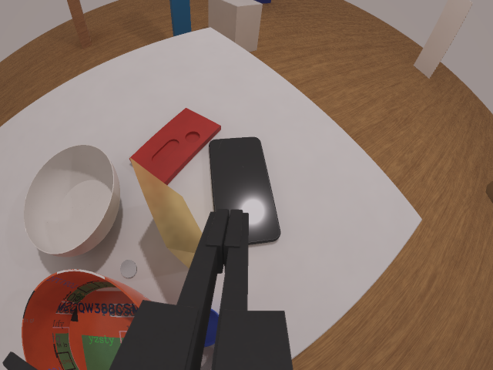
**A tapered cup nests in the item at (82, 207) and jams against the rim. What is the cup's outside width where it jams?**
14.4 cm

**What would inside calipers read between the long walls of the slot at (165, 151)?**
2.0 cm

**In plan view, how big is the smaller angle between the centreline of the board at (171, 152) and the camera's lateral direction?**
57 degrees

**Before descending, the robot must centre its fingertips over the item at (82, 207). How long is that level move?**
20.7 cm

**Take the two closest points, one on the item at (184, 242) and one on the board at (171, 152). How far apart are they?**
2.3 cm

